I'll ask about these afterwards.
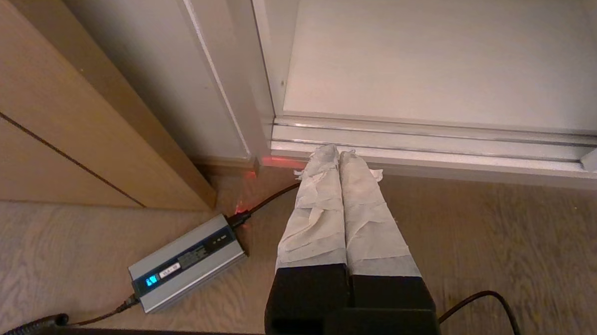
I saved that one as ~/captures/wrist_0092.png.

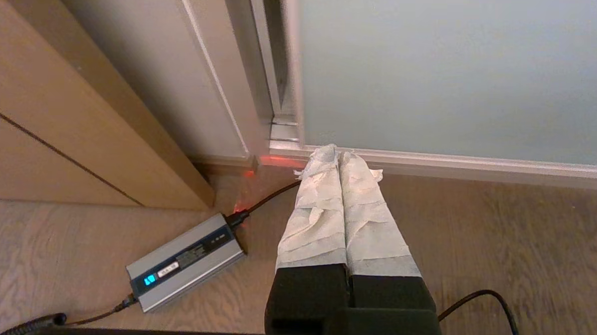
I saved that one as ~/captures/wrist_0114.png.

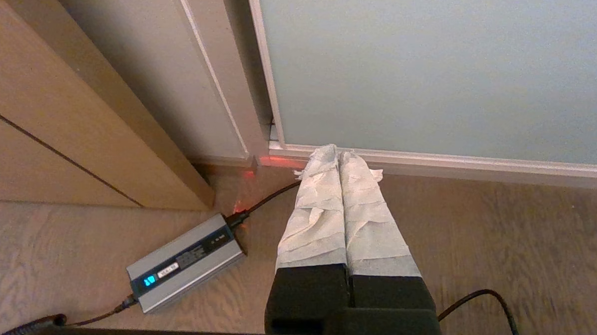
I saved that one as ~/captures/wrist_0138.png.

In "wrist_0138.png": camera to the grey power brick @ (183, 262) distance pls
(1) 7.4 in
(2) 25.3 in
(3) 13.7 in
2
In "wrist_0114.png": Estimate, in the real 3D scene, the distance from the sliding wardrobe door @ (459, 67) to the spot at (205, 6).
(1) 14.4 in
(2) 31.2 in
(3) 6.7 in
1
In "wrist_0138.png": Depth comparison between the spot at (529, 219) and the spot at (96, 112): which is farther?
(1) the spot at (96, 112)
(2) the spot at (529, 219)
2
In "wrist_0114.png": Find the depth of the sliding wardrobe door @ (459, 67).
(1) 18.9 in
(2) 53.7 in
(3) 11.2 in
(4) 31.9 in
1
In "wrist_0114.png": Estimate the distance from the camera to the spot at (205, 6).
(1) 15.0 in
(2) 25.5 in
1
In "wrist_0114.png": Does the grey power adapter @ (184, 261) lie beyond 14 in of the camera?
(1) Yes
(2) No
1
